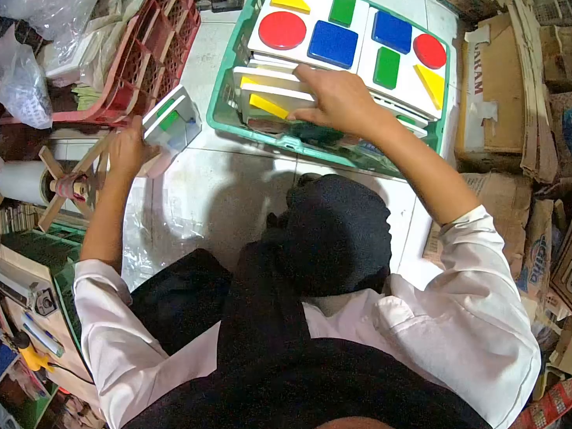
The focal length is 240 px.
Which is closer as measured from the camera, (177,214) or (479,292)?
(479,292)

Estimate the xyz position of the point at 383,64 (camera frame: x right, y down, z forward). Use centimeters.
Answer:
(17.9, -28.1, 35.8)

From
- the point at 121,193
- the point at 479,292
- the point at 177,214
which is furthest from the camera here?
the point at 177,214

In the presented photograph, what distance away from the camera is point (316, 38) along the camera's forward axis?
341 millimetres

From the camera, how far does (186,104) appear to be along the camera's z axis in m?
0.437

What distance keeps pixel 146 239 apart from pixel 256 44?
1.986 ft

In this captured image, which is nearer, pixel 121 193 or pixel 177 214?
pixel 121 193

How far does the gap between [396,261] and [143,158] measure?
0.763 metres

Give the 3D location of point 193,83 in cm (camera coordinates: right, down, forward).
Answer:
(-26.3, -36.6, 56.6)

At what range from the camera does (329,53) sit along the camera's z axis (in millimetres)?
349

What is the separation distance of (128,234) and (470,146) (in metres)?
1.116

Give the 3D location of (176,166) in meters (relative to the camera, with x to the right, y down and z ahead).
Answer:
(-0.305, -0.134, 0.613)

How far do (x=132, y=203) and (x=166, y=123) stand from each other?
1.119ft

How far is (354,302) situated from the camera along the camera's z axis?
25.4 centimetres

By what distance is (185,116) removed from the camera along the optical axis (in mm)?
458

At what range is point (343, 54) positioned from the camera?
1.153 ft

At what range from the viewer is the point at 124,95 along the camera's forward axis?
1.173 feet

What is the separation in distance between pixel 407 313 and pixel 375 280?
3.50 inches

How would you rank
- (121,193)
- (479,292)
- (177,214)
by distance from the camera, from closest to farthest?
(479,292), (121,193), (177,214)

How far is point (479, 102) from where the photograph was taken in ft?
1.669

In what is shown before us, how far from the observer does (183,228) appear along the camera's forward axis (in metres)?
0.643

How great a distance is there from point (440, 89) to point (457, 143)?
383mm
